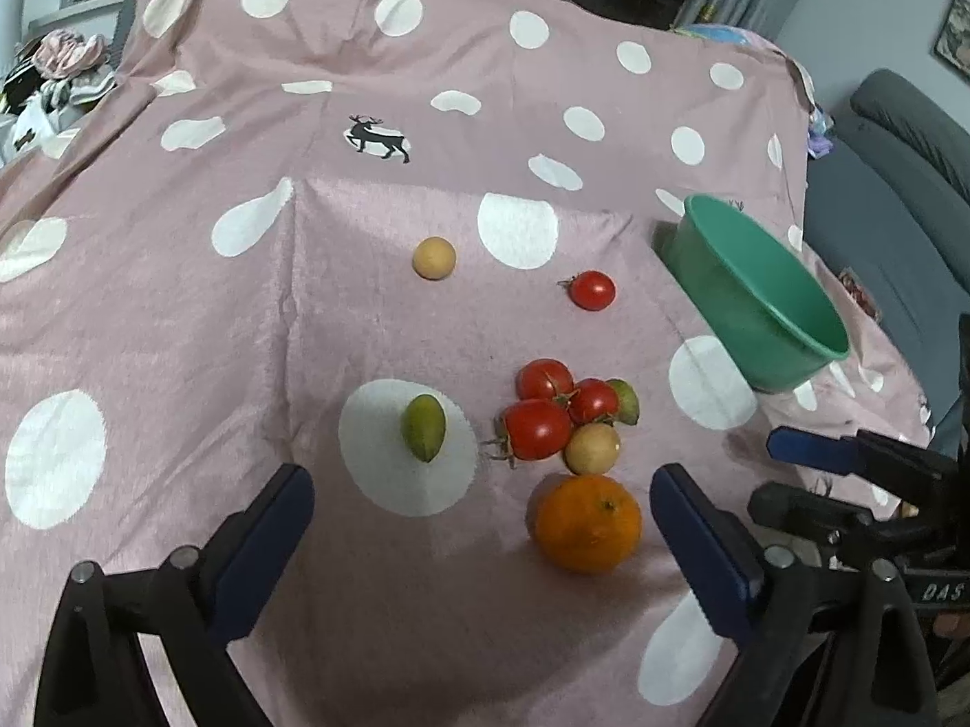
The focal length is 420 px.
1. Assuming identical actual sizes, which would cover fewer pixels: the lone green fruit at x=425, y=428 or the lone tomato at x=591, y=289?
the lone tomato
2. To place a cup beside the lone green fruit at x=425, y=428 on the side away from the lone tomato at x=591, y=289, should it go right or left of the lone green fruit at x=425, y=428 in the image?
left
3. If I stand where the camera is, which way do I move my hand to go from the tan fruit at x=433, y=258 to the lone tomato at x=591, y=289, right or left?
right
